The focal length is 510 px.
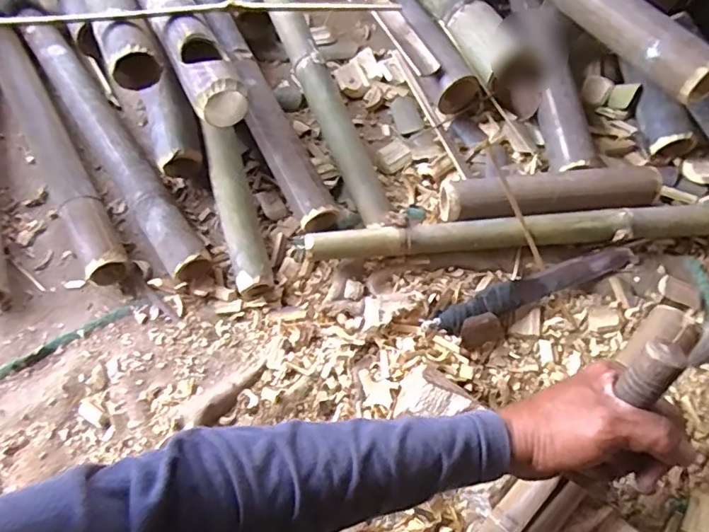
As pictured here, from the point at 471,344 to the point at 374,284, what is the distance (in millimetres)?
142

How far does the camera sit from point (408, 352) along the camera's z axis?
611 millimetres

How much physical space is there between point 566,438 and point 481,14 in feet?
2.055

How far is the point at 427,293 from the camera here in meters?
0.632

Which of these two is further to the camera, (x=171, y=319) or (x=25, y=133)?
(x=25, y=133)

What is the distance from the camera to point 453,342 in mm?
610

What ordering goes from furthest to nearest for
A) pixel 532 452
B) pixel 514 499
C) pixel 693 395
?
pixel 693 395
pixel 514 499
pixel 532 452

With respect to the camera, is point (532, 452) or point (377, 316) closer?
point (532, 452)

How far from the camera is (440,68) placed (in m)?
0.703

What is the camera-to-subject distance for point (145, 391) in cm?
61.4

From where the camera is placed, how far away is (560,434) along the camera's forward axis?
339 mm

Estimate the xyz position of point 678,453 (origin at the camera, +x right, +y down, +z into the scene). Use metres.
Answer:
(0.205, 0.119, 0.325)

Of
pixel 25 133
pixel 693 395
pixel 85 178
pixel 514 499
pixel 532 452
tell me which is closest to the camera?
pixel 532 452

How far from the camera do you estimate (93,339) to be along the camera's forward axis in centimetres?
64.4

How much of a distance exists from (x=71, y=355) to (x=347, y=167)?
42.1cm

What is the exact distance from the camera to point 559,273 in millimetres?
634

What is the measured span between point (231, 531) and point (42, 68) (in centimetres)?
80.1

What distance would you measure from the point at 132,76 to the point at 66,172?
0.173m

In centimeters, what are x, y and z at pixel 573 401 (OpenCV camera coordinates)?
(14.8, 9.2, 34.8)

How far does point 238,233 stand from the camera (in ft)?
2.113

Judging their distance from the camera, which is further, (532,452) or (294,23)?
(294,23)

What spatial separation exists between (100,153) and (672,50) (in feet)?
2.347

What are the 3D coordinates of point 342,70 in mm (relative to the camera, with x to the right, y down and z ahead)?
(-19, -308, 807)
